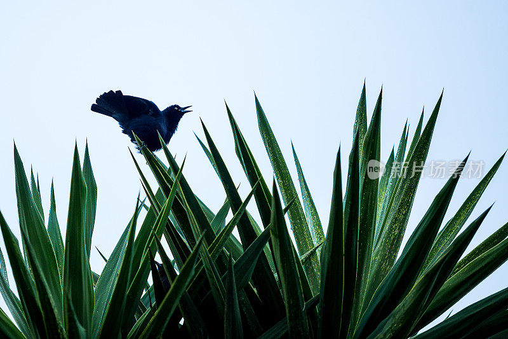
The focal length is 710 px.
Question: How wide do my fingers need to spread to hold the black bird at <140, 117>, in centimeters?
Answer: 10.4 cm

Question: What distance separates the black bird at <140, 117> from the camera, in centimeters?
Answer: 169.9 cm

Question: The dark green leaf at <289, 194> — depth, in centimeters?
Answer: 139.4 cm

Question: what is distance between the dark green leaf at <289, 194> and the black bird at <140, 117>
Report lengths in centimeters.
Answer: 49.1 cm

